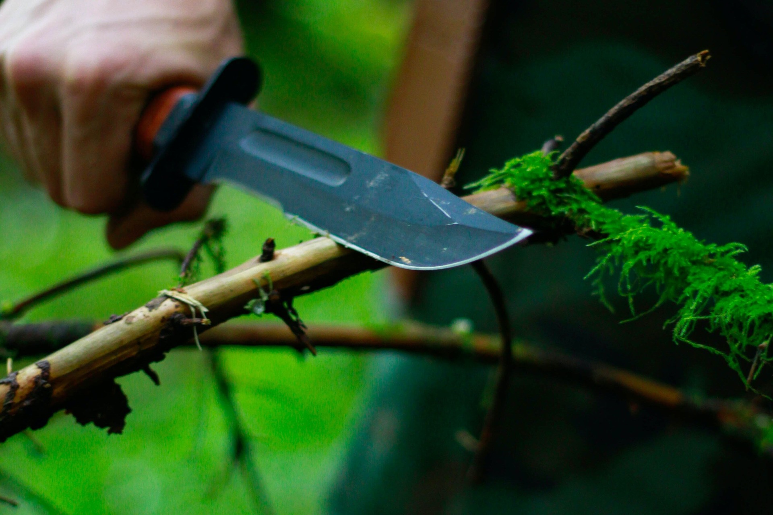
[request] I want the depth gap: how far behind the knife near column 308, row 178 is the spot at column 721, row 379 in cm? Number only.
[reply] 13.5
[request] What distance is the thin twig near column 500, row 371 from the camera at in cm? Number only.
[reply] 39.2
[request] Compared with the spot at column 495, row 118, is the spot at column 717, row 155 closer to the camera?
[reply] yes
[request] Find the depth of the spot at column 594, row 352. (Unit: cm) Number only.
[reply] 52.6
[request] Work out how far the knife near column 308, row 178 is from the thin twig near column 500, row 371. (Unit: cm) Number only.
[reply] 16.3
